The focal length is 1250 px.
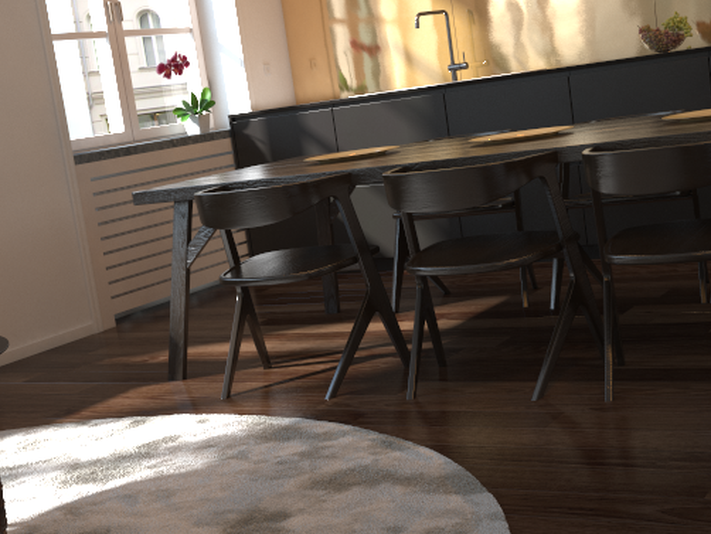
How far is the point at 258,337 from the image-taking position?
4.34 meters

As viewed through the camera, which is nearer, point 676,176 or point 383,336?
point 676,176

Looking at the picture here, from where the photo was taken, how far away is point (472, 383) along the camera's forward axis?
379 cm

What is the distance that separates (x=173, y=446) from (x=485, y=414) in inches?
34.3

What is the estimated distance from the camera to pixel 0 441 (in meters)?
3.85

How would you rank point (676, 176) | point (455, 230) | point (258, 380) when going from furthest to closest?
point (455, 230)
point (258, 380)
point (676, 176)

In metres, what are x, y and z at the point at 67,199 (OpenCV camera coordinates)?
(-1.29, -0.30, 5.61)

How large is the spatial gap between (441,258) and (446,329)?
38.9 inches

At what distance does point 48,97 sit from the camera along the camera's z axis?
5553 mm

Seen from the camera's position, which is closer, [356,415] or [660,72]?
[356,415]

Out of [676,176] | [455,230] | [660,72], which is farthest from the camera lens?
[455,230]

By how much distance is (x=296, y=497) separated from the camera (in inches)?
114

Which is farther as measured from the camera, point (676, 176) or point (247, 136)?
point (247, 136)

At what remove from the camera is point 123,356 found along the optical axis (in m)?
5.05

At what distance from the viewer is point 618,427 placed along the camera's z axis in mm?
3130

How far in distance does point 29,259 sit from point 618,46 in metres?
3.03

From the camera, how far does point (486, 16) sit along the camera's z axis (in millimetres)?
6556

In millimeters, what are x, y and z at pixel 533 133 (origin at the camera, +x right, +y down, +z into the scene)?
(613, -458, 4339)

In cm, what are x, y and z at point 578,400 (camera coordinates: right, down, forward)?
(61, 37, 343)

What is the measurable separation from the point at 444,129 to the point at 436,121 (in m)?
0.05

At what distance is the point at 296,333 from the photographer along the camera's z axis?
5003 mm

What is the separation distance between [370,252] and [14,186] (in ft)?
6.73

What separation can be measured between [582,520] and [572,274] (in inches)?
48.1
